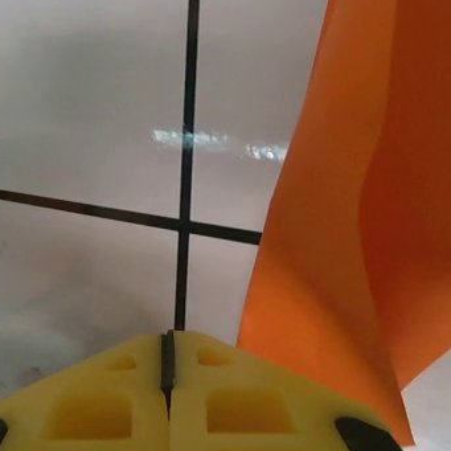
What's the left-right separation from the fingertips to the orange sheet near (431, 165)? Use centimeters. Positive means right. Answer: 6.1
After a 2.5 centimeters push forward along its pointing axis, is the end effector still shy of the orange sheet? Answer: yes
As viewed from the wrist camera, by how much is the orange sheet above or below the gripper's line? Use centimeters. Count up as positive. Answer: 2.0
